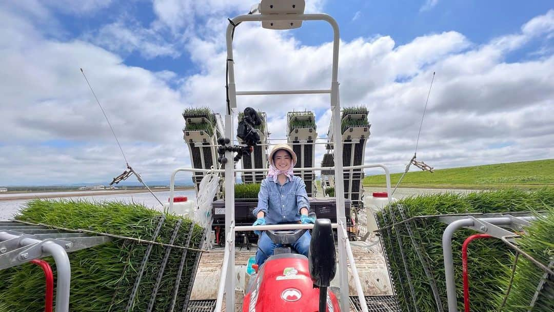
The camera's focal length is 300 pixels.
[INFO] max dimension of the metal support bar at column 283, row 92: 0.64 meters.
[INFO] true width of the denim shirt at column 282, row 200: 0.44 meters.
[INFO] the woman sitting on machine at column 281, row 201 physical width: 0.40 meters.
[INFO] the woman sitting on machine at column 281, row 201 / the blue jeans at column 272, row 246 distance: 0.36 meters.
